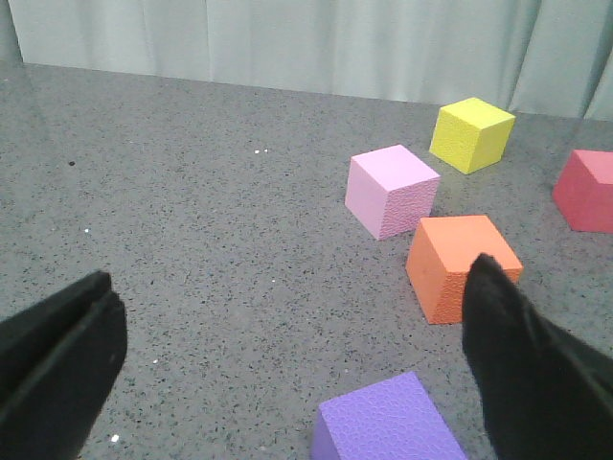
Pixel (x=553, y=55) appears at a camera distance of 63.7 centimeters.
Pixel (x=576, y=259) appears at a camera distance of 44.7 centimeters.
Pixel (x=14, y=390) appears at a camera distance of 6.5 centimeters.
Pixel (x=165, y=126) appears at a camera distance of 59.9 centimeters.
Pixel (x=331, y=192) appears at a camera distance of 50.9 centimeters.
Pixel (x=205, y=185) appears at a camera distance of 50.6 centimeters.
